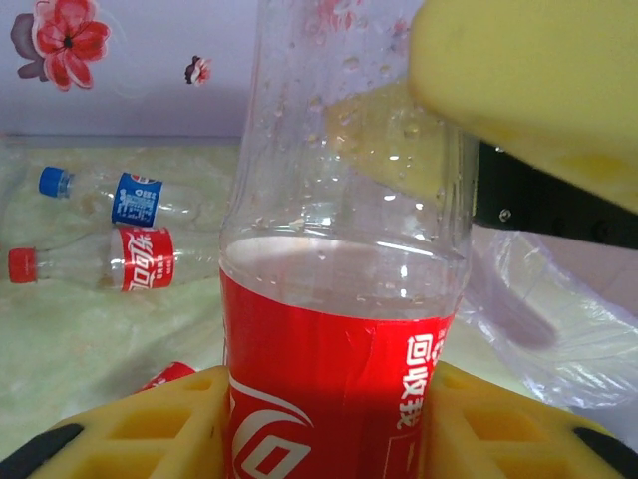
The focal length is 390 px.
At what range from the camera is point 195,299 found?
428 millimetres

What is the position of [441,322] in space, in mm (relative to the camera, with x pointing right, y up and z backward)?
(22, -15, -70)

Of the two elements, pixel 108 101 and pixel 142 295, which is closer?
pixel 142 295

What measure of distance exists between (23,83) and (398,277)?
521 mm

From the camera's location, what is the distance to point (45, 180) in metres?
0.389

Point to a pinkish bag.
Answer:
(558, 339)

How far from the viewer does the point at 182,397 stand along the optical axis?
7.1 centimetres

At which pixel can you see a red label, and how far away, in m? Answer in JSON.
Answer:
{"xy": [339, 379], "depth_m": 0.066}

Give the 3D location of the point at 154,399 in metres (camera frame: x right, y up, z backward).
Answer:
(-0.030, -0.029, -0.070)

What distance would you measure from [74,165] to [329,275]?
0.495 meters

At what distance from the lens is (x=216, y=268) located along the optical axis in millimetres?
448

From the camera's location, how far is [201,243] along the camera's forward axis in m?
0.418

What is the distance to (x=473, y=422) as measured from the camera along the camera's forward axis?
0.063 meters

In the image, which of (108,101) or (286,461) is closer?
(286,461)

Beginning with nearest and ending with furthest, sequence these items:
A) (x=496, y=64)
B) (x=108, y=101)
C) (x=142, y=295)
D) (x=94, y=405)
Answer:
1. (x=496, y=64)
2. (x=94, y=405)
3. (x=142, y=295)
4. (x=108, y=101)

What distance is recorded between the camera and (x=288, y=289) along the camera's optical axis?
0.067 metres

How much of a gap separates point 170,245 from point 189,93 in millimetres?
273

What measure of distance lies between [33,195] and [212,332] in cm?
23.9

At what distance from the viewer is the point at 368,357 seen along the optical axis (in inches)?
2.56
